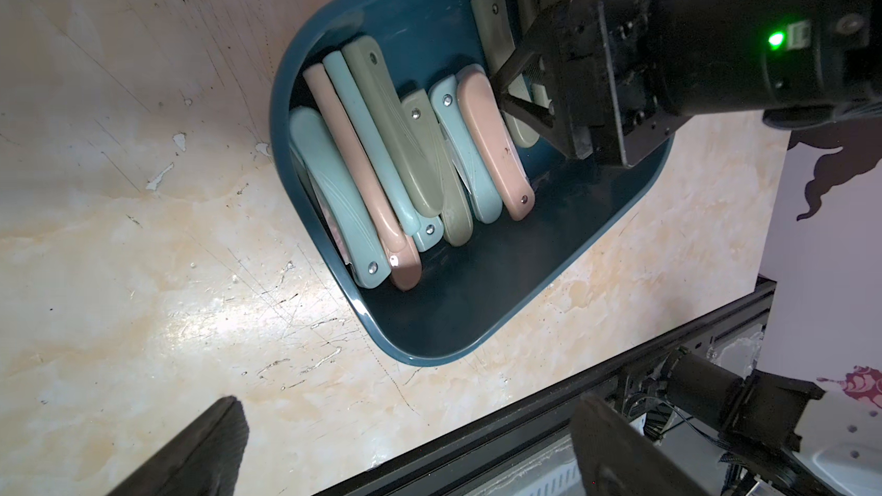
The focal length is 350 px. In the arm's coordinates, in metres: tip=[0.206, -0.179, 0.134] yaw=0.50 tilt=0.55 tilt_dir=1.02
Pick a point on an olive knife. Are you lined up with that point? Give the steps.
Olive knife: pixel (490, 26)
Spot straight below the gripper: (303, 278)
Error right in the image ≈ 0.119 m
Error up in the image ≈ 0.137 m
Image right, in the arm's axes = (cos(yaw), sin(yaw)) = (cos(0.50), sin(0.50)) = (0.878, 0.479)
Image up, in the arm's axes = (-sin(yaw), cos(yaw)) = (-0.479, 0.878)
Move = error right × image right + error up × image up = 0.119 × (0.878, 0.479) + 0.137 × (-0.479, 0.878) = (0.039, 0.177) m
Goal = tip + move = (0.206, -0.179) + (0.039, 0.177) = (0.245, -0.002) m
Distance to move = √(0.039² + 0.177²) = 0.181 m
Lined up (within 0.02 m)? 0.181 ≥ 0.02, so no
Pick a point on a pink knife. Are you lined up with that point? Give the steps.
Pink knife: pixel (493, 137)
Spot straight below the gripper: (303, 278)
Error right in the image ≈ 0.115 m
Error up in the image ≈ 0.074 m
Image right, in the arm's axes = (cos(yaw), sin(yaw)) = (cos(0.50), sin(0.50)) = (0.878, 0.479)
Image up, in the arm's axes = (-sin(yaw), cos(yaw)) = (-0.479, 0.878)
Move = error right × image right + error up × image up = 0.115 × (0.878, 0.479) + 0.074 × (-0.479, 0.878) = (0.066, 0.120) m
Goal = tip + move = (0.206, -0.179) + (0.066, 0.120) = (0.272, -0.059) m
Distance to move = √(0.066² + 0.120²) = 0.137 m
Lined up (within 0.02 m)? 0.137 ≥ 0.02, so no
